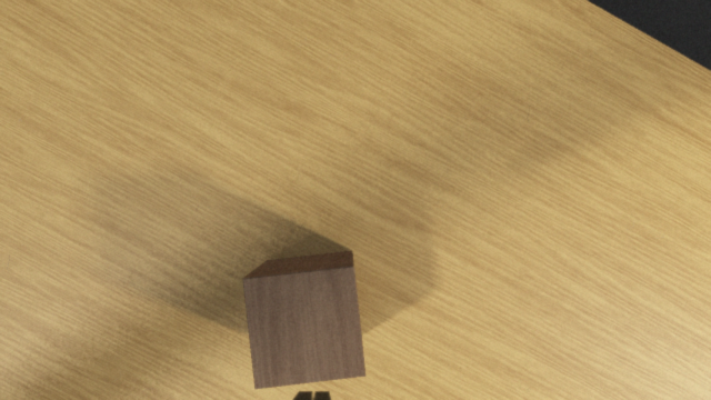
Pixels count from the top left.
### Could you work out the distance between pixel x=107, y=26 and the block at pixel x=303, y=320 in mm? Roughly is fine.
approximately 207 millimeters

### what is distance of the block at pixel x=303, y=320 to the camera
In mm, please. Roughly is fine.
approximately 169 millimeters

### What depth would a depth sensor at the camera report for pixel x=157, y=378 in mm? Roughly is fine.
approximately 219 millimeters

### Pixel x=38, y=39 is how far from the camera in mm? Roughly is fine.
approximately 218 millimeters

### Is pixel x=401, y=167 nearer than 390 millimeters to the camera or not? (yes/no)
yes

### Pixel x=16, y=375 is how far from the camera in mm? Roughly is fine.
approximately 218 millimeters

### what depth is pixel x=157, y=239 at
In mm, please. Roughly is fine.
approximately 219 millimeters

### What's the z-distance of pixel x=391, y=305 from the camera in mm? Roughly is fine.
approximately 222 millimeters

